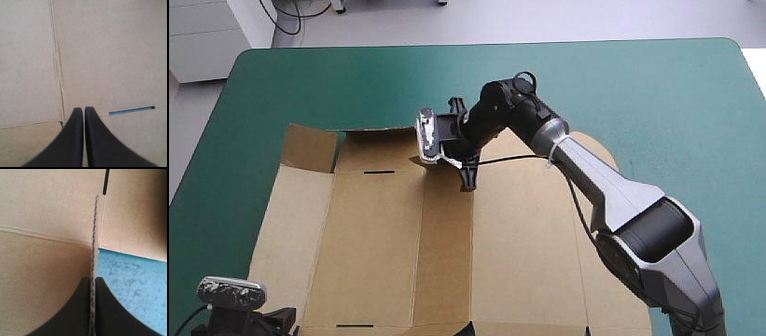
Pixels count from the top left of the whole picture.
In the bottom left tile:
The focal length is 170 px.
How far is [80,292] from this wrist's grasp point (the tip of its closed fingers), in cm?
2.8

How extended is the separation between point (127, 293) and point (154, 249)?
6.7cm

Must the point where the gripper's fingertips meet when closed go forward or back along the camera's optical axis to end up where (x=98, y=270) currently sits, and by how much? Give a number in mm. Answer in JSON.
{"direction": "forward", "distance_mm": 82}

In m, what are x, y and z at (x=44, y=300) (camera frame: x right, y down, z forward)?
(-0.042, 0.052, 0.189)

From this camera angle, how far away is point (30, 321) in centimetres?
18.5

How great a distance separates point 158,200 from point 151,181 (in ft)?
0.09

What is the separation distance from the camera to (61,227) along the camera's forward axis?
20.1 centimetres

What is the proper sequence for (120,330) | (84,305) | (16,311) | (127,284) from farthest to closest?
1. (127,284)
2. (16,311)
3. (84,305)
4. (120,330)

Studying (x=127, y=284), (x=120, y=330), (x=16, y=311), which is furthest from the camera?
(x=127, y=284)

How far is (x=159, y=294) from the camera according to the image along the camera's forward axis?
222mm

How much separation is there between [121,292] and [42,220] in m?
0.13

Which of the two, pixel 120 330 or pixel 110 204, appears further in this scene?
pixel 110 204

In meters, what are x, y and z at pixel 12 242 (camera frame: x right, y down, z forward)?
(-0.076, -0.010, 0.188)

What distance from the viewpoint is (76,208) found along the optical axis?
0.21 meters

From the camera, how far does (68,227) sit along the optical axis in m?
0.20

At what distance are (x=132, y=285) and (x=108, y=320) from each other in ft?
0.50

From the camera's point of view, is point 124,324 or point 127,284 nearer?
point 124,324

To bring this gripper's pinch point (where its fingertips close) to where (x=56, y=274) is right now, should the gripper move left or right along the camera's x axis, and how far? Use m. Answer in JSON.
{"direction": "left", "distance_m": 0.035}

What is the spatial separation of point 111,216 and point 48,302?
0.406 feet

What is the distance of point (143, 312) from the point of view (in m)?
0.22

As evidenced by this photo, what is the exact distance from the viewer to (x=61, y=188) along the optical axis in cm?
20.8

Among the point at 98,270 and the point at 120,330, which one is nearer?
the point at 120,330

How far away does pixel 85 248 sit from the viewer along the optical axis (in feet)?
0.67

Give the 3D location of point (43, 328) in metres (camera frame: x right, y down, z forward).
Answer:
(-0.015, 0.028, 0.065)

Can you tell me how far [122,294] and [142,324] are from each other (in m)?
0.15

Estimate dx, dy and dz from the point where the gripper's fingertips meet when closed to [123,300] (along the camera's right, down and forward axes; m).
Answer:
(0.043, 0.032, 0.087)

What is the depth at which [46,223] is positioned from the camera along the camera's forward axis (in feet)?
0.65
